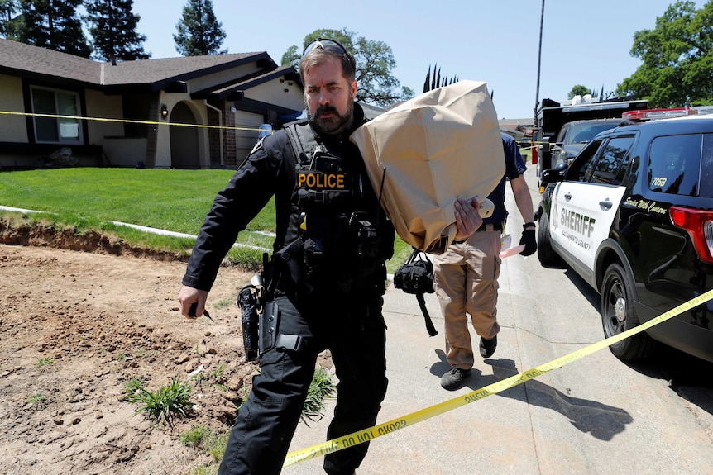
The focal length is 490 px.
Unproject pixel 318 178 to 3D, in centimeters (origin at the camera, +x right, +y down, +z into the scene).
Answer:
(-15, -23, 193)

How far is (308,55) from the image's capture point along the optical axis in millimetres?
2051

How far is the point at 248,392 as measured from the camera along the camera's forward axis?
9.87 ft

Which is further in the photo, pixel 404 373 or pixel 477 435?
pixel 404 373

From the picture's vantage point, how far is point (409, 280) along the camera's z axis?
2.76 meters

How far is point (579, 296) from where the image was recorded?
540cm

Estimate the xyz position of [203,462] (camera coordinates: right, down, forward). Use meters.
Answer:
(-0.73, 1.08, 2.33)

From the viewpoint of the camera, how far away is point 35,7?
1540 inches

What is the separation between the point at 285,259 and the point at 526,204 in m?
2.25

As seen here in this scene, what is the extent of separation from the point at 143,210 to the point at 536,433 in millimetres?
6663

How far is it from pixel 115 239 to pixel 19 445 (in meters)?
4.13

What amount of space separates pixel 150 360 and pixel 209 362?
380mm

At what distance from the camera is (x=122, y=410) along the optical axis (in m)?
2.63

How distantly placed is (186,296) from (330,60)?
113 cm

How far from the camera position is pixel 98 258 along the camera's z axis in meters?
5.66

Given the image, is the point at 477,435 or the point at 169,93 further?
the point at 169,93

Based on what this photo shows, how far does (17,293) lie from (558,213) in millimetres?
5655

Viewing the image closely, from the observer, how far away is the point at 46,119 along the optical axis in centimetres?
1572

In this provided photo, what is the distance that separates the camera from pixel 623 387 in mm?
3354

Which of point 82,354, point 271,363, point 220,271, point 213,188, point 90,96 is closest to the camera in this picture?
point 271,363

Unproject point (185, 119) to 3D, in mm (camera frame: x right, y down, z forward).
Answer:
(-7316, -5066, 20844)

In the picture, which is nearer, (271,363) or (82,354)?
(271,363)

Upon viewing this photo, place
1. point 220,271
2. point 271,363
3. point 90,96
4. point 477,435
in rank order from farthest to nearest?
1. point 90,96
2. point 220,271
3. point 477,435
4. point 271,363
